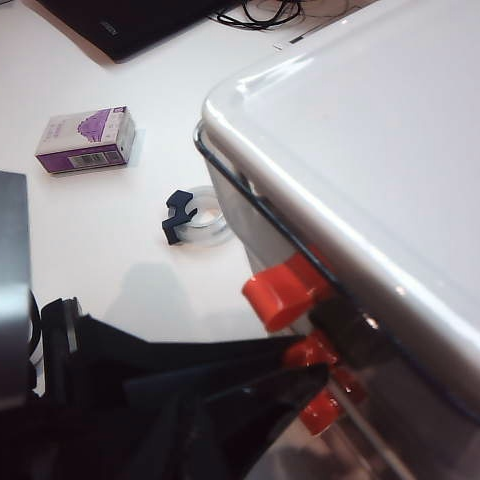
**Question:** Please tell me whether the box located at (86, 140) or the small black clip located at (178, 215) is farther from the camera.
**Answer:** The box

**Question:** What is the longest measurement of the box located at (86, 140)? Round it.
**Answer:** 8 centimetres

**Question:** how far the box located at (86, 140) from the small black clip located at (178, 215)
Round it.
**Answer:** 13 centimetres

